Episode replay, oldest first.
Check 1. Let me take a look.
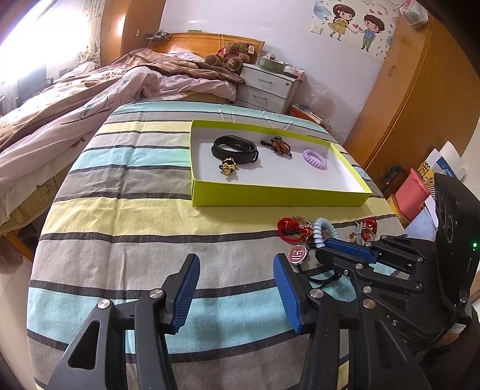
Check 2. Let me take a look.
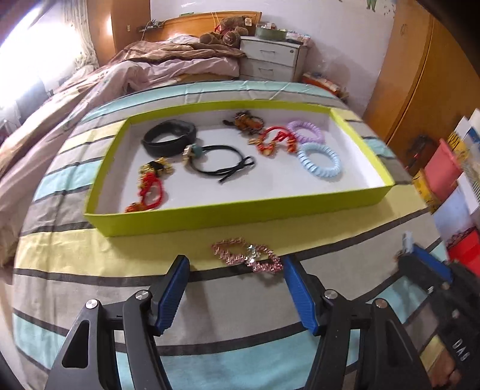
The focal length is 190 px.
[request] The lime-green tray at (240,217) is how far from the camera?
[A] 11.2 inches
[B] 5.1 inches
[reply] [B]
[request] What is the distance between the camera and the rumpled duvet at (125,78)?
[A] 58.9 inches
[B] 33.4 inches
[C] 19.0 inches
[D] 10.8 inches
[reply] [C]
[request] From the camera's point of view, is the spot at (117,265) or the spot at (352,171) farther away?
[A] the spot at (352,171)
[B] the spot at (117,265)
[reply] [A]
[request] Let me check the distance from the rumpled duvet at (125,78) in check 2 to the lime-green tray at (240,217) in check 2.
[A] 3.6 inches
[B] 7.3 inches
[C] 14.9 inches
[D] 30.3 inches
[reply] [D]
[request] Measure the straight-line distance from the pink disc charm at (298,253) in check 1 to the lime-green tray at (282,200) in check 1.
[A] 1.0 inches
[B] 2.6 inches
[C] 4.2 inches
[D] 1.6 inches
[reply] [B]
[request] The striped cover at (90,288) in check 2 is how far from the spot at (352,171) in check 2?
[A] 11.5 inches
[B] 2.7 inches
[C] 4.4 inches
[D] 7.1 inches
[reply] [A]
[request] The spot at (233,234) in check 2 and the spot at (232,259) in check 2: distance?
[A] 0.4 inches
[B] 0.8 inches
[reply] [B]
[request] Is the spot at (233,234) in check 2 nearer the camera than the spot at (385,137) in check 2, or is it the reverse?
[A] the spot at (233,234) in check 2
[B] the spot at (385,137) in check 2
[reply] [A]
